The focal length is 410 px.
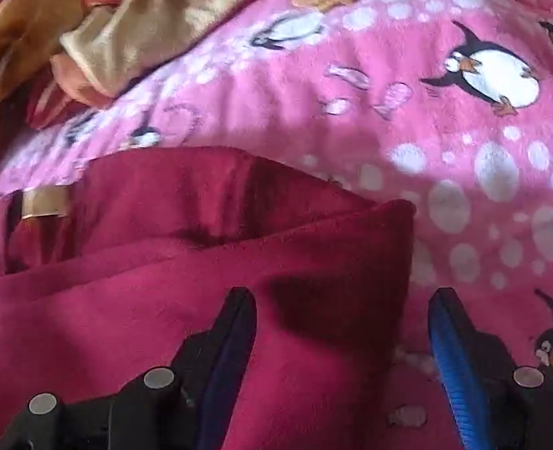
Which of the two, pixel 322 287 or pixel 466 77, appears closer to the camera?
pixel 322 287

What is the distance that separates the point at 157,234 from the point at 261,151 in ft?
0.20

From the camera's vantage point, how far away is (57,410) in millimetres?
72

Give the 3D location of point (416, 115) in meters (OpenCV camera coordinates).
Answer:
(0.061, -0.048, 0.168)

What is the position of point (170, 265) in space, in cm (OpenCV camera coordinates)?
(-4.0, 1.5, 15.0)

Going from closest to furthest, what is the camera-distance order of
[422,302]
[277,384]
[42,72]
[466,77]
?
[277,384]
[422,302]
[466,77]
[42,72]

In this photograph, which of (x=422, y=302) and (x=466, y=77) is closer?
(x=422, y=302)

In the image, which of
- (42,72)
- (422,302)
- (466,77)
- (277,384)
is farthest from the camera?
(42,72)

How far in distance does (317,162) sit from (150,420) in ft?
0.43

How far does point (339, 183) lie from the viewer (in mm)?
170

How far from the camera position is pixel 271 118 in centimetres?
19.5

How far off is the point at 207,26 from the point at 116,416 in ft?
0.95

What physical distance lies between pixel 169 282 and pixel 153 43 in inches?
8.52

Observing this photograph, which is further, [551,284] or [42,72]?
[42,72]

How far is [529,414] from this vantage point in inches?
2.38

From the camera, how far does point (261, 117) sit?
0.646 feet

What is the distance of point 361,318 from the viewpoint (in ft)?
0.41

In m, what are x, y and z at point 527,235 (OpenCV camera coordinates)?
(0.099, 0.006, 0.142)

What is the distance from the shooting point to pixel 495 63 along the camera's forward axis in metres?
0.16

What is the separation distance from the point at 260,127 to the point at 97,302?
0.365ft

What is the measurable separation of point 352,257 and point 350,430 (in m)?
0.06

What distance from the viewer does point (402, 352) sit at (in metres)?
0.13

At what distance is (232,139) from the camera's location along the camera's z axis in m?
0.19
